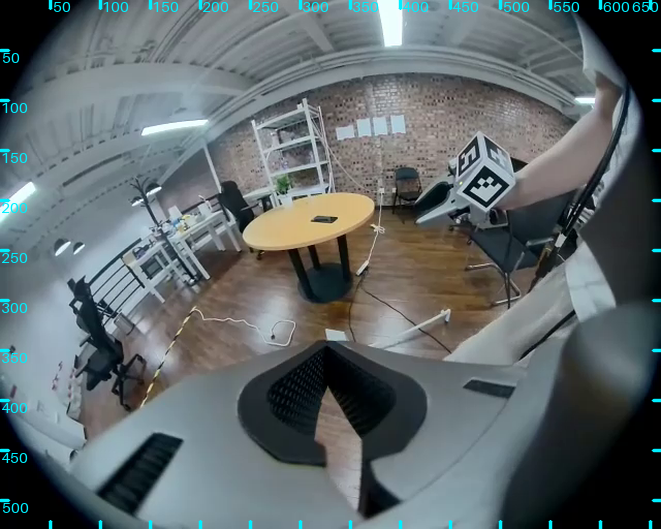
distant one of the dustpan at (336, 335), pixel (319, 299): pixel (319, 299)
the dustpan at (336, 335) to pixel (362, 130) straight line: 3.01 meters
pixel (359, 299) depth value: 1.31 meters
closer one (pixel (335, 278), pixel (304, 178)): pixel (335, 278)
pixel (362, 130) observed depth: 2.16 meters
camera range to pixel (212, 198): 3.54 meters
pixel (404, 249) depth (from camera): 1.76 meters
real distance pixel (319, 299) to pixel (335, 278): 0.29 meters
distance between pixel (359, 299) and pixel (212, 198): 4.54 meters
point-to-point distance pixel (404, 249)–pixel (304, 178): 2.43 meters
